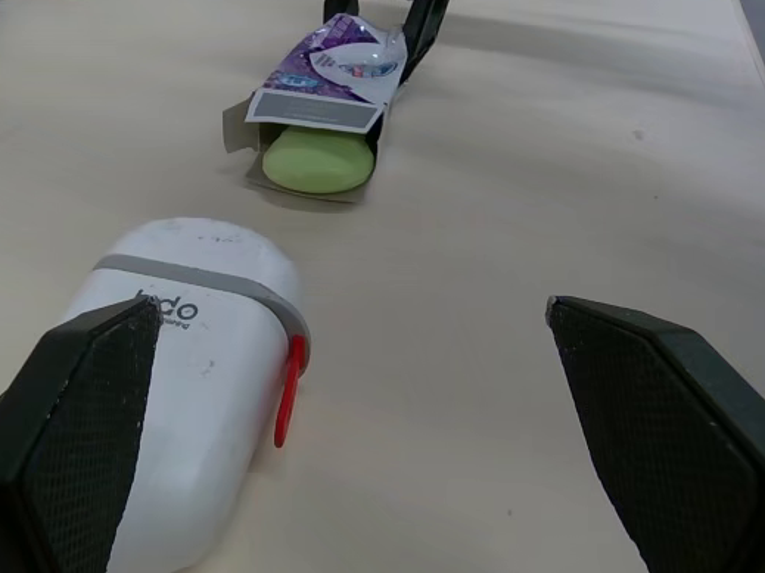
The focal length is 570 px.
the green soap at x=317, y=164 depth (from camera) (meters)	0.269
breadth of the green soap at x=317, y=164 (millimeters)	30
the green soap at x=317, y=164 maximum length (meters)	0.053
